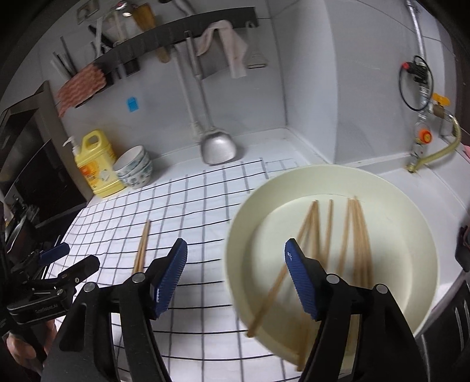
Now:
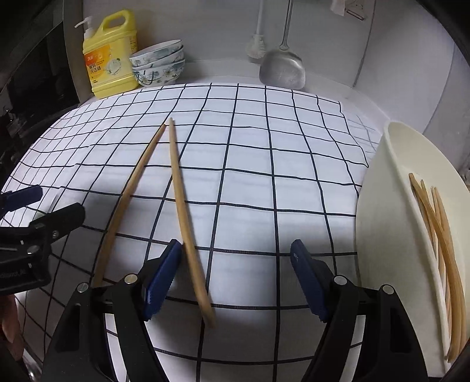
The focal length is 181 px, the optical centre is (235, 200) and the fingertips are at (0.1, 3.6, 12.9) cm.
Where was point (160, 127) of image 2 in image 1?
[146, 223]
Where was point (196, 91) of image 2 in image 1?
[162, 189]
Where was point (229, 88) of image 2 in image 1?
[182, 181]
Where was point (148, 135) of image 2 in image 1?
[140, 230]
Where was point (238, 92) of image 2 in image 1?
[187, 183]
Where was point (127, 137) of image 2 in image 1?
[129, 233]
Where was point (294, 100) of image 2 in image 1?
[225, 174]
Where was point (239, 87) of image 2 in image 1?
[188, 178]
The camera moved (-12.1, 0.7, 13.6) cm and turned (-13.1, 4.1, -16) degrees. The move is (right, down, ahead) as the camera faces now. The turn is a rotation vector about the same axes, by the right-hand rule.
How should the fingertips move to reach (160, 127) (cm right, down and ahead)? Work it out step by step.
Same point in image 1: (146, 223)
Lens distortion: too large to triangulate
Estimated depth ≈ 20.5 cm
Right of the camera ≈ -9.7 cm
Down from the camera ≈ -9.5 cm
Offset = (right, down, depth) - fingertips = (-9.7, -9.5, 20.5) - (0.1, 3.6, 12.9) = (-9.8, -13.1, 7.6) cm
Between the fingers? no
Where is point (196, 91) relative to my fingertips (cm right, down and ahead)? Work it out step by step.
Same point in image 1: (162, 189)
Lens distortion: significant, but it mostly cancels in the depth
Corrected for the turn = (162, 189) rotated by (13.1, -4.1, 16) degrees = (155, 122)
Shift in x = 155 - 196 = -41 px
Pixels from centre = 155 - 235 = -80 px
Depth = (focal length × move right - pixels from centre × move ahead) / shift = (181 × (-12.1) - (-80) × 13.6) / (-41) = (-2190.1 - (-1088)) / (-41) = -1102.1 / (-41) = 26.9 cm
Right of the camera ≈ -6.9 cm
Down from the camera ≈ -19.2 cm
Offset = (right, down, depth) - fingertips = (-6.9, -19.2, 26.9) - (0.1, 3.6, 12.9) = (-7.0, -22.8, 14.0) cm
Between the fingers? no
